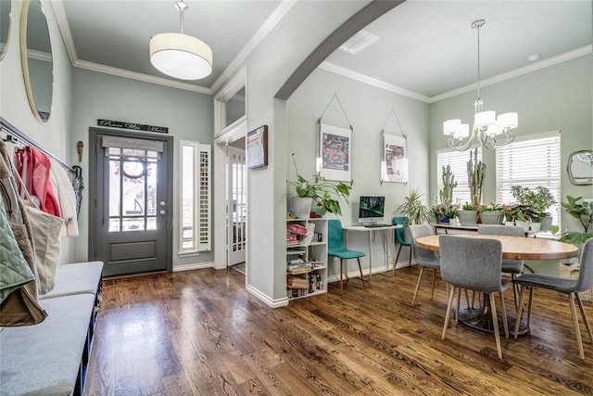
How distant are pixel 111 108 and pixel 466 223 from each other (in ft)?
18.2

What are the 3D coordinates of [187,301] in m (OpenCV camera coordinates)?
(-1.21, 1.16, 3.18)

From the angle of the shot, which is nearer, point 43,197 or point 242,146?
point 43,197

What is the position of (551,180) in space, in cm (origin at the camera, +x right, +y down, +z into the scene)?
(355, -24, 396)

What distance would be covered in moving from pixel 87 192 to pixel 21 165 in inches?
106

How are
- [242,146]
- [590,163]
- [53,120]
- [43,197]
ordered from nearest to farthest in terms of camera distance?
[43,197] < [53,120] < [590,163] < [242,146]

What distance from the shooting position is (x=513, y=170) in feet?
14.3

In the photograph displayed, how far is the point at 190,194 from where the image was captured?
4.64 m

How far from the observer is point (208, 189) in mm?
4754

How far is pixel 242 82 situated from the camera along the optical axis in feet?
12.6

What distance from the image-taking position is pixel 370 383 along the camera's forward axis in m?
1.77

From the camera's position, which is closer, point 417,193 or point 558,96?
point 558,96

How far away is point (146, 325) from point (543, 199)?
4.97 metres

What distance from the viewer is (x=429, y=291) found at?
11.7 ft

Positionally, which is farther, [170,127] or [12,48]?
[170,127]

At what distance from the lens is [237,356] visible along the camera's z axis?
2076 mm

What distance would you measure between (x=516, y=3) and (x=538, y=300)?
3.23 m

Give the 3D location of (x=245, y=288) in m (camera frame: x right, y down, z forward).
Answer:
(-0.66, 1.16, 3.64)

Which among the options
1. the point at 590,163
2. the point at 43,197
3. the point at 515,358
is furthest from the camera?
the point at 590,163

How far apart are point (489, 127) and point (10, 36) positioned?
391cm

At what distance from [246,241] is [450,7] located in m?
3.38

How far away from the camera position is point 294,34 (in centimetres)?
273

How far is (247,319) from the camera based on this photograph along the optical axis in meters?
2.72
